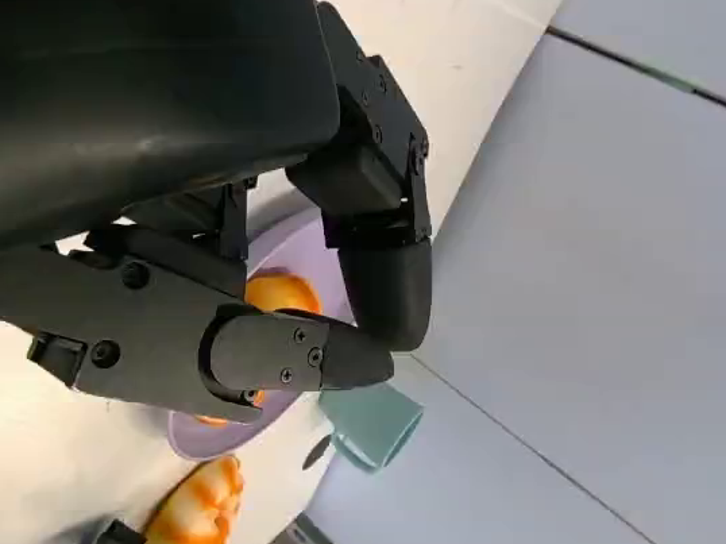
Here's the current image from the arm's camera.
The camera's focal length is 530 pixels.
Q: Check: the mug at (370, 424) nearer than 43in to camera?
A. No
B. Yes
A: B
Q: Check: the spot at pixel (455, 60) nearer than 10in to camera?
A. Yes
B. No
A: B
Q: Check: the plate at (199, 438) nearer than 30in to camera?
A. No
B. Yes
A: B
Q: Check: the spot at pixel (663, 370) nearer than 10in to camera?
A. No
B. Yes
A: A
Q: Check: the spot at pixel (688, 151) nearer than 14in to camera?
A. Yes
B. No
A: B
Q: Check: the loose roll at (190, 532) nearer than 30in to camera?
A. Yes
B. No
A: A
